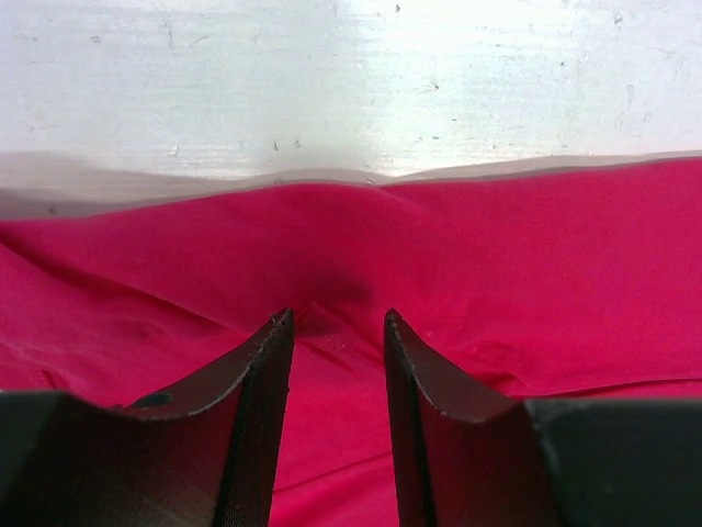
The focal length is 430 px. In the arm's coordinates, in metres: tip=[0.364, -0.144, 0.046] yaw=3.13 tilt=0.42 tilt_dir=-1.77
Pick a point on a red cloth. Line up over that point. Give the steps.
Red cloth: pixel (554, 284)
Going straight down, the gripper lands at: (332, 314)
Offset right in the picture ≈ 0.092 m
Offset up in the picture ≈ 0.005 m
Picture right, in the arm's axes = (cos(yaw), sin(yaw)) = (cos(3.13), sin(3.13)) = (-1.000, 0.012)
Picture up, in the arm's axes = (-sin(yaw), cos(yaw)) = (-0.012, -1.000)
Move = offset right * picture right + offset up * picture up = 0.092 * (-1.000, 0.012) + 0.005 * (-0.012, -1.000) = (-0.092, -0.004) m
New position = tip + move = (0.364, -0.144) + (-0.092, -0.004) = (0.272, -0.148) m
Distance to move = sqrt((-0.092)^2 + (-0.004)^2) = 0.092 m
Already lined up (within 0.02 m)? 0.092 >= 0.02, so no
